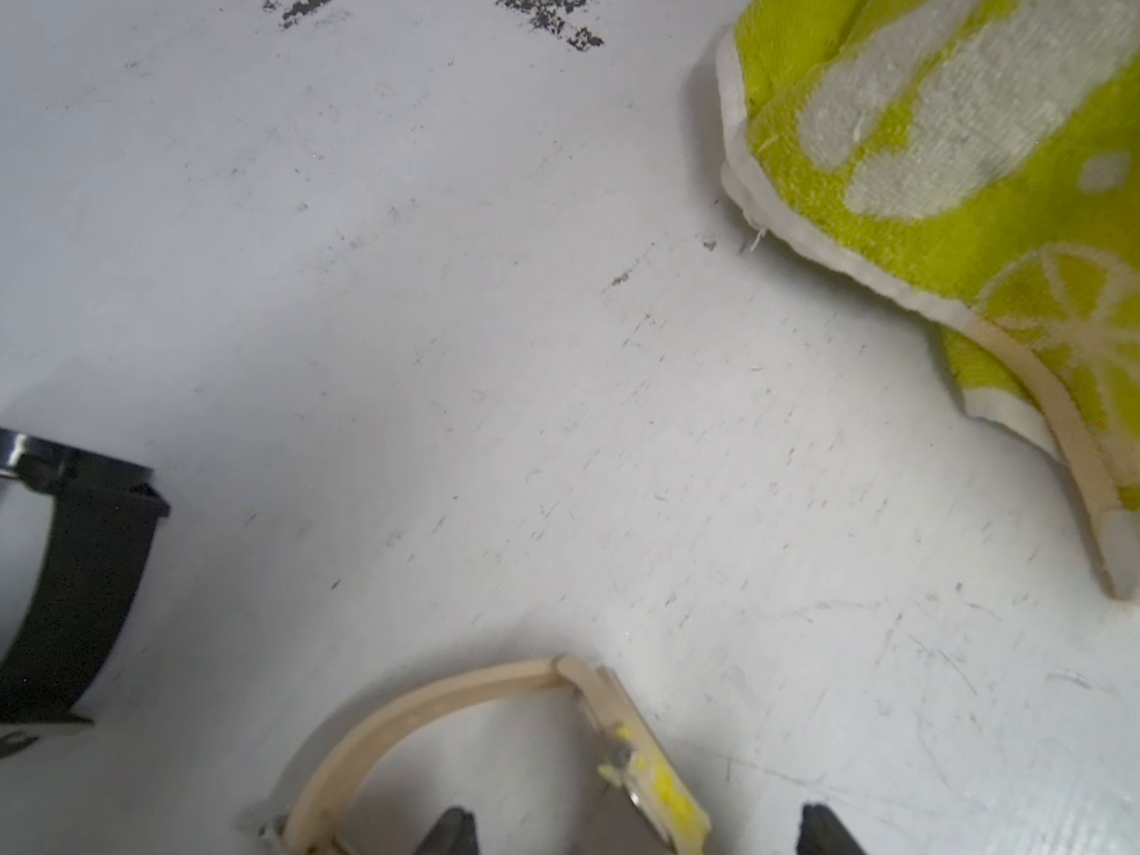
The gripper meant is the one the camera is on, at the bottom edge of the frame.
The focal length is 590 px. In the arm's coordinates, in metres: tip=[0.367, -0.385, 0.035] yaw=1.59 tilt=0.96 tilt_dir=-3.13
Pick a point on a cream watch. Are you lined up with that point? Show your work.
Cream watch: at (638, 774)
Going straight down, the gripper lands at: (634, 831)
Offset right in the picture ≈ 0.001 m
Offset up in the picture ≈ 0.007 m
Picture right, in the arm's axes = (cos(yaw), sin(yaw)) = (cos(1.59), sin(1.59)) = (-0.019, 1.000)
Picture up, in the arm's axes = (-sin(yaw), cos(yaw)) = (-1.000, -0.019)
Move = offset right × picture right + offset up × picture up = 0.001 × (-0.019, 1.000) + 0.007 × (-1.000, -0.019) = (-0.007, 0.001) m
Target = tip + move = (0.367, -0.385) + (-0.007, 0.001) = (0.360, -0.384) m
Distance to move = √((-0.007)² + 0.001²) = 0.007 m
Lined up (within 0.02 m)? 0.007 < 0.02, so yes
